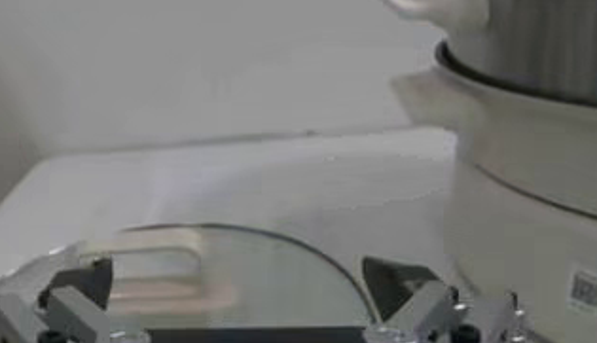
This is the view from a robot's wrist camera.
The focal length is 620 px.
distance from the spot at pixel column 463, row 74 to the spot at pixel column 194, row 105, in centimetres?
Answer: 40.8cm
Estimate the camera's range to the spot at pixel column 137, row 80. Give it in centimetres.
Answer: 69.3cm
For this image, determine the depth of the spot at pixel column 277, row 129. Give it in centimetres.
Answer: 72.7cm
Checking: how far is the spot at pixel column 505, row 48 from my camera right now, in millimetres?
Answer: 332mm
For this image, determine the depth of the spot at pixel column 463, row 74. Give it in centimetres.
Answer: 36.1cm
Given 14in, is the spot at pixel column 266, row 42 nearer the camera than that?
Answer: Nope
